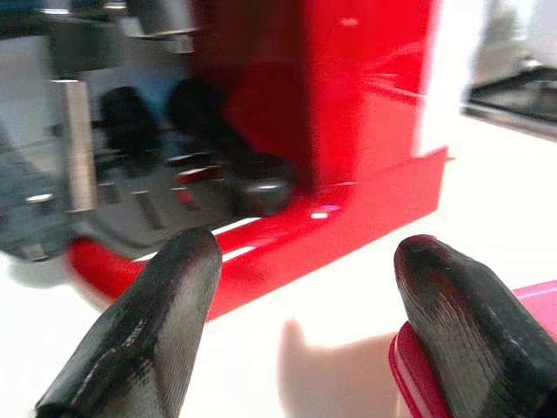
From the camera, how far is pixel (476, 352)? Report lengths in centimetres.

6.3 centimetres or so.

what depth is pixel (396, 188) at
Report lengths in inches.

The camera is 8.4 inches from pixel (396, 188).

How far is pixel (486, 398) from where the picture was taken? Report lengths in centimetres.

Somewhere near 6.1 centimetres.

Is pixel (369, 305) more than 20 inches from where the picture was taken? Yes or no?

No.

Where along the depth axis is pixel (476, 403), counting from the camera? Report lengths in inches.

Its depth is about 2.5 inches.

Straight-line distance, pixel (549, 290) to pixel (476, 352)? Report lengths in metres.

About 0.066 metres apart.

